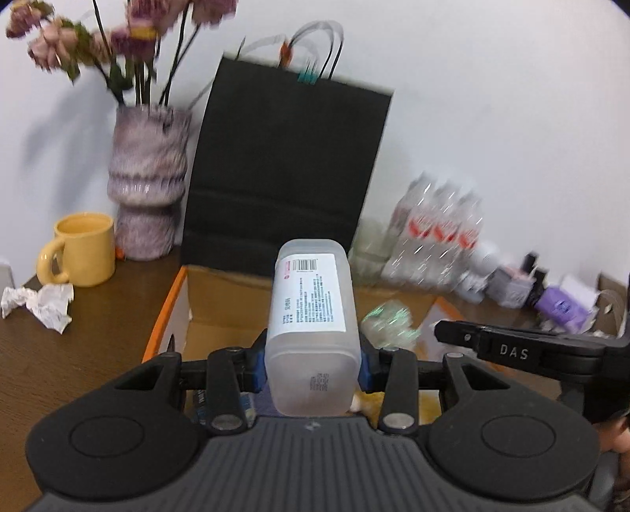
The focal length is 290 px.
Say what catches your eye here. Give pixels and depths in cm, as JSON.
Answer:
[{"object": "plastic canister", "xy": [313, 335], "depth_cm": 11.4}, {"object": "cardboard box", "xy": [179, 303], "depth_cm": 26.7}]

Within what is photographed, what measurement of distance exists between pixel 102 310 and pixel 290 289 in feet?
0.963

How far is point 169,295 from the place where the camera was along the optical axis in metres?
0.245

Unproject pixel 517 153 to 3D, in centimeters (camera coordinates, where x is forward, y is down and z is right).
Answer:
(54.0, -26.1, 48.4)

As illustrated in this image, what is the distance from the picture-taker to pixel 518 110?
0.493 meters

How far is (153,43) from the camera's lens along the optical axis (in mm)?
231

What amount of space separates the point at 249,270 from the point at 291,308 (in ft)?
1.080

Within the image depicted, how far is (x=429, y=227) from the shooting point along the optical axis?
52.9 cm

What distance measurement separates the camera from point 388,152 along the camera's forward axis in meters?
0.514

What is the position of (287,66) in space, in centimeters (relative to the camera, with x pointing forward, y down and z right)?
(36.8, -29.5, -3.8)

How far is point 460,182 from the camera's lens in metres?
0.556

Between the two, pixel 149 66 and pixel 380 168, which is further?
pixel 380 168

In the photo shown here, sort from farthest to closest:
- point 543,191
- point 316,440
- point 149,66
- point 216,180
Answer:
point 543,191 → point 216,180 → point 149,66 → point 316,440

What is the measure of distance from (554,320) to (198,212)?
75.6 cm

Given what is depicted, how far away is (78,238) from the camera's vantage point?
28.5 cm

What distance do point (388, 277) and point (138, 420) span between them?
56.8cm

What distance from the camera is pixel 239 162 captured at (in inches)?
15.07

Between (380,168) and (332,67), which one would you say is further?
(380,168)
